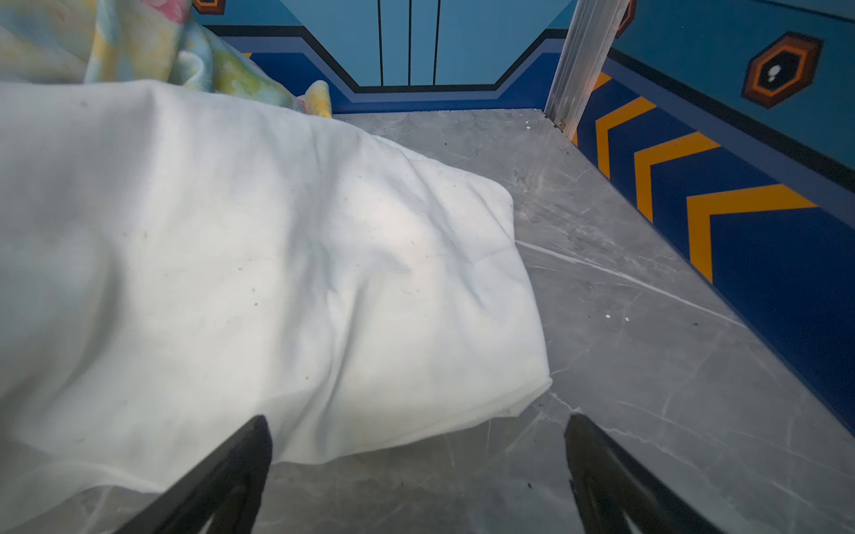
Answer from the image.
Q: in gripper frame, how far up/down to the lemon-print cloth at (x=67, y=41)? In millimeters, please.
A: up: 111 millimeters
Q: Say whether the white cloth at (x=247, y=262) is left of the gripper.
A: yes
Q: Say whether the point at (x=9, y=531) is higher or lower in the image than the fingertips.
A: lower
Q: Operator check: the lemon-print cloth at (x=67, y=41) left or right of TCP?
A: left
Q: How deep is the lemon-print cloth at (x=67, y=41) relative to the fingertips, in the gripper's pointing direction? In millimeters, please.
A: 115 millimeters
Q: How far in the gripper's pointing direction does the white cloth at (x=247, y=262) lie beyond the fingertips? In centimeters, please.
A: 4.0 centimeters
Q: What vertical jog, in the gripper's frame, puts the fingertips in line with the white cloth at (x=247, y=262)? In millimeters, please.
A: up: 36 millimeters
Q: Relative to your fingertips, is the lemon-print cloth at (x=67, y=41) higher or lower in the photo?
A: higher
